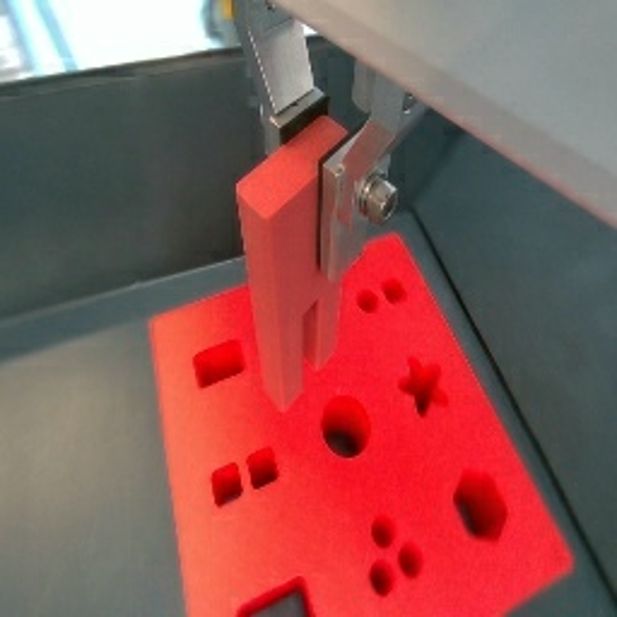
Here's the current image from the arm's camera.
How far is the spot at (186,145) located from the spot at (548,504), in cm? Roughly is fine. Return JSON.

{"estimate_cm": 38}

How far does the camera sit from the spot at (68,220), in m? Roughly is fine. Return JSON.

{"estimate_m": 0.33}

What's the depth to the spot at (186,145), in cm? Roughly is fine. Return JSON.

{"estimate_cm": 33}

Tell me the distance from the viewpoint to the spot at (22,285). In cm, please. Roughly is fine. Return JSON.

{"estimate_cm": 34}

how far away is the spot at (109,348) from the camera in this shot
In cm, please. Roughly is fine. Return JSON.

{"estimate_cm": 35}

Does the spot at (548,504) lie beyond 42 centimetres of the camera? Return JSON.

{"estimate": false}

